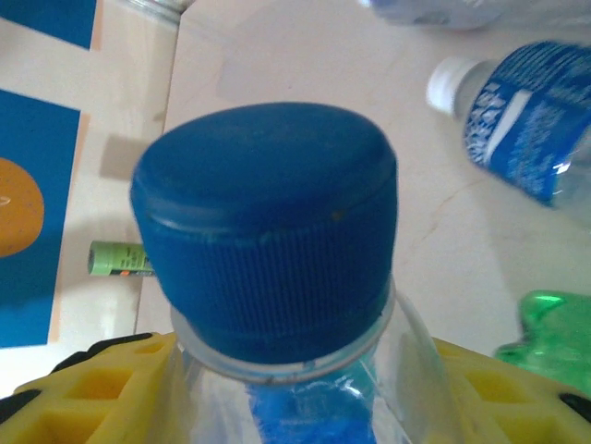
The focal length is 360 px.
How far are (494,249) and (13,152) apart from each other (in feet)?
2.249

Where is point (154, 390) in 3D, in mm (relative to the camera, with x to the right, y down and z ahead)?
(-26, 32, 68)

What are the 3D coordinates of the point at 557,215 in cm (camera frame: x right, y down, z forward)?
(13.4, -0.4, 18.2)

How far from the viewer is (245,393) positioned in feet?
0.217

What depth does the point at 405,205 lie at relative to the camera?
252 millimetres

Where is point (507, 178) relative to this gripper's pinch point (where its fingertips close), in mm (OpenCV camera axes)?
(94, -53, 66)

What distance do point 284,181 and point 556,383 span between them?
0.208ft

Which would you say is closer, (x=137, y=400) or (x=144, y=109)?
(x=137, y=400)

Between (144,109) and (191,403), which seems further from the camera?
(144,109)

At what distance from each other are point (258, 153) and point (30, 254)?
690 mm

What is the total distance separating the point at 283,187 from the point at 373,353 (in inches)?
1.48

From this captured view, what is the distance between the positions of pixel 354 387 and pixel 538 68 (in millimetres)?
145

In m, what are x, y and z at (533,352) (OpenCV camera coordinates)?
(0.092, 0.050, 0.138)

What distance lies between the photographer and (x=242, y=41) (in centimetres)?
46.8

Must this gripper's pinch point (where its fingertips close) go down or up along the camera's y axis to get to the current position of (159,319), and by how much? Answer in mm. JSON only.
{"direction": "down", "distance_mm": 122}

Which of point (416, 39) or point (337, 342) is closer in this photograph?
point (337, 342)

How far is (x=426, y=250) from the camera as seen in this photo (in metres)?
0.236

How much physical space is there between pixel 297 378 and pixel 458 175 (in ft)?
0.651

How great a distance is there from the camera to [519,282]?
0.192 meters

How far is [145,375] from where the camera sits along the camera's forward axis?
0.069 metres

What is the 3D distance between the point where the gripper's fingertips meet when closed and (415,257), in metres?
0.168

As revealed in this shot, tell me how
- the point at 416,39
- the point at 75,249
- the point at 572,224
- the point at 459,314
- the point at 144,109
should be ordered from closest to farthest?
the point at 572,224
the point at 459,314
the point at 416,39
the point at 75,249
the point at 144,109

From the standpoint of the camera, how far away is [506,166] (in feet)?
0.509

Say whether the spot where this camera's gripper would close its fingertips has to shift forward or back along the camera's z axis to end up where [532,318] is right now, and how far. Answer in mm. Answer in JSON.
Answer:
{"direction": "forward", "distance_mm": 51}

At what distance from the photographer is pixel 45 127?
1.971ft

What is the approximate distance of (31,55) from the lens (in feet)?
1.912

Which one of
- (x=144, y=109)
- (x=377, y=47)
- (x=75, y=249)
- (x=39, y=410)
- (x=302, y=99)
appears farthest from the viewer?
(x=144, y=109)
